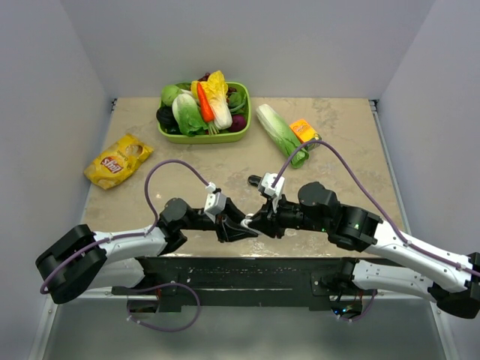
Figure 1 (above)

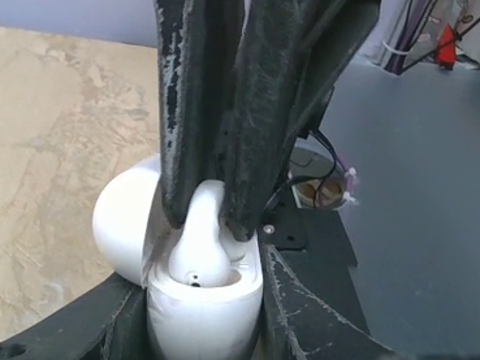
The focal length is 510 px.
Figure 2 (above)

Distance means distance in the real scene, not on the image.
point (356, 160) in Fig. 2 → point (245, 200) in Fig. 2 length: 0.466 m
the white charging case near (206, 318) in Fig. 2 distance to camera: 0.096 m
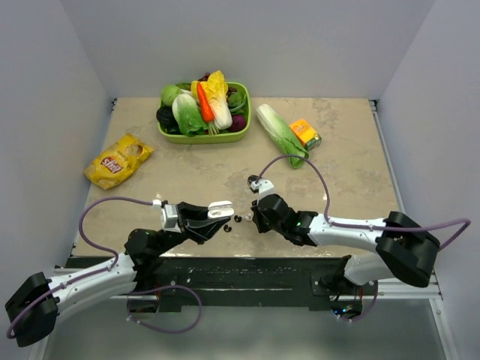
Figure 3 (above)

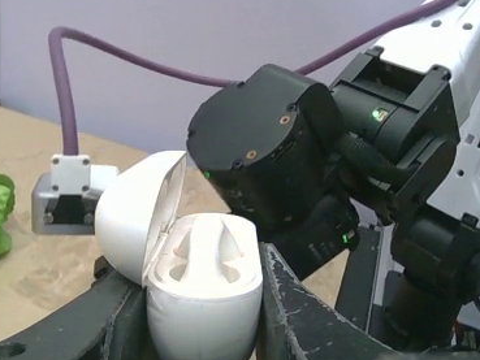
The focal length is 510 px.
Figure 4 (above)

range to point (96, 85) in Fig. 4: 0.880 m
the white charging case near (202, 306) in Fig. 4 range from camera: 0.095 m
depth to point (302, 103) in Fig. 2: 0.120 m
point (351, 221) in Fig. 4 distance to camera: 0.281 m
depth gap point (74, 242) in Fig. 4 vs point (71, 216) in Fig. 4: 0.319 m
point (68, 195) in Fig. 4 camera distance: 0.244 m
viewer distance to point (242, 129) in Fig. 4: 0.235 m
